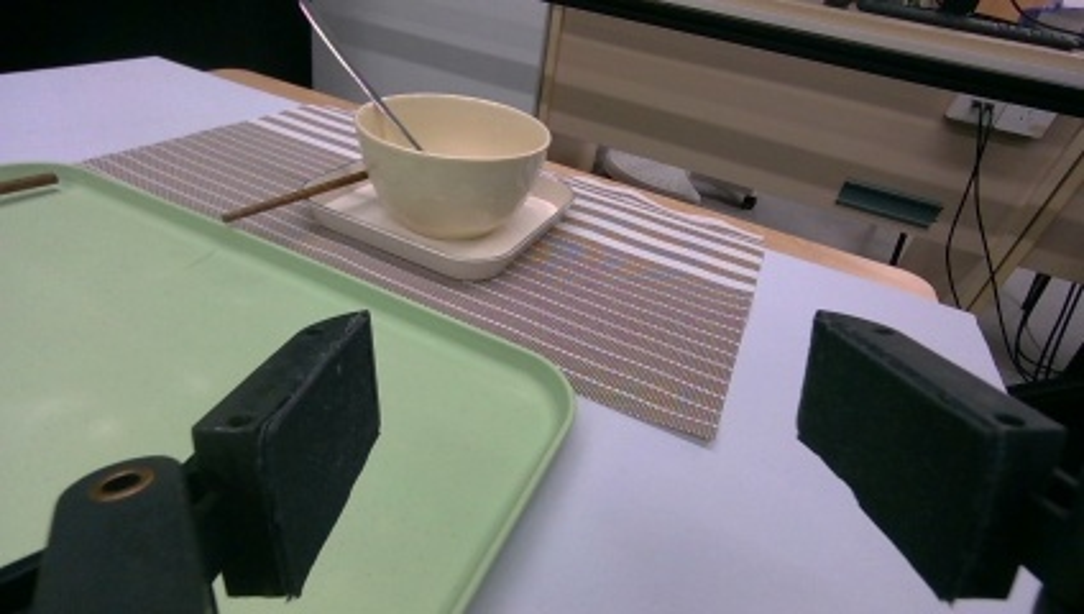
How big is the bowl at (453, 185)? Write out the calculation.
Real size ≈ 10.0 cm
Opposite edges: (369, 167), (540, 167)
Size in pixels = 540 - 369 = 171 px
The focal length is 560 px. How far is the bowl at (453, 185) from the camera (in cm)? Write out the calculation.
Distance from the camera = focal length * real size / size in pixels = 560 * 10.0 / 171 = 32.7 cm
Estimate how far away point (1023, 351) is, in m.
1.35
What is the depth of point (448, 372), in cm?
25.8
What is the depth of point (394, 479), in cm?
20.5
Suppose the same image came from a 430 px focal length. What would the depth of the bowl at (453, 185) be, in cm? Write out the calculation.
Distance from the camera = focal length * real size / size in pixels = 430 * 10.0 / 171 = 25.1 cm
